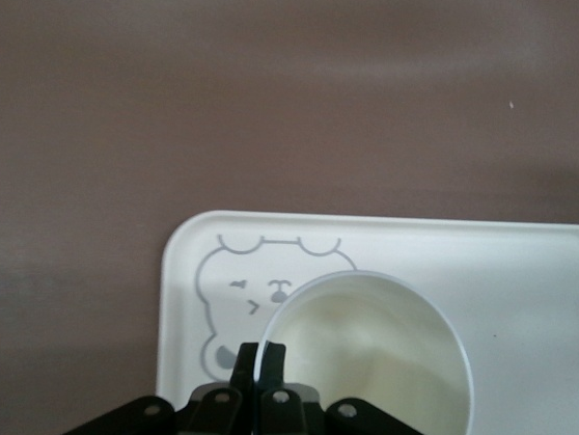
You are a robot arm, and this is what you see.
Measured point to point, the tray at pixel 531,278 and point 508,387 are 7.5 centimetres apart.
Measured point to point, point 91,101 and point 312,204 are 15.4 centimetres apart.
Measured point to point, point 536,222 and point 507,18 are 15.7 centimetres apart.
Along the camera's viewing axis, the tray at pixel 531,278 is 27.7 centimetres out.
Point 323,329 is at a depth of 19.6 centimetres.
